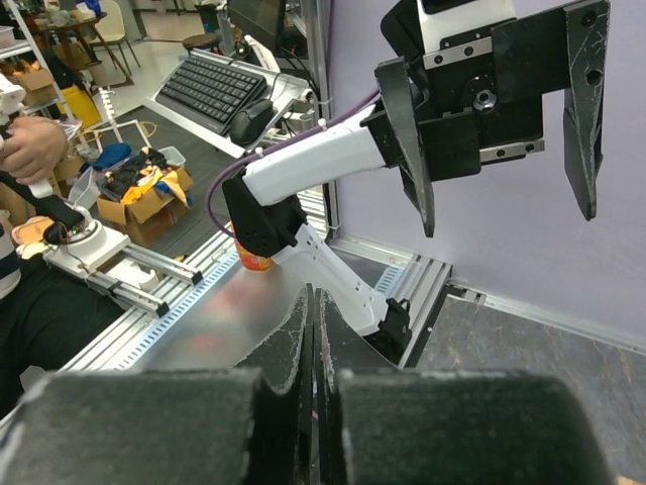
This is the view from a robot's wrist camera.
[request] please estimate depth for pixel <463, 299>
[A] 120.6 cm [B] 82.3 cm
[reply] B
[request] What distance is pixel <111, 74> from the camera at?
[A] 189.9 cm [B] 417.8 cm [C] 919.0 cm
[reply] B
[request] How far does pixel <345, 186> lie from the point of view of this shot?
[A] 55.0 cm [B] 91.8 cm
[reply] B
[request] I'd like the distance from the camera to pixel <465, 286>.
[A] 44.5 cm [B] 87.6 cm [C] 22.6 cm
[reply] B
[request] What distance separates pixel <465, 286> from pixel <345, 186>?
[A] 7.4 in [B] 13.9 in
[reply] B
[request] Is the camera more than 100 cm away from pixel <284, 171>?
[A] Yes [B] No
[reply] B
